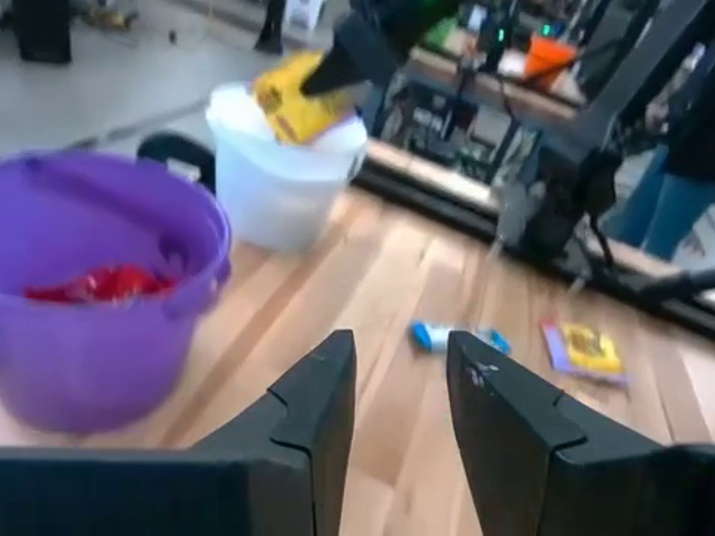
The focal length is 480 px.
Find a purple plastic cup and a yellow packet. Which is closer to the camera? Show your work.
Purple plastic cup: pixel (39, 216), depth ~ 29.7 cm
Yellow packet: pixel (301, 116), depth ~ 43.8 cm
Compare the depths: 29.7 < 43.8
Answer: purple plastic cup
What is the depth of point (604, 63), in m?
1.63
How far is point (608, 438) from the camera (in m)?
0.06
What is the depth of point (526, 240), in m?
0.60
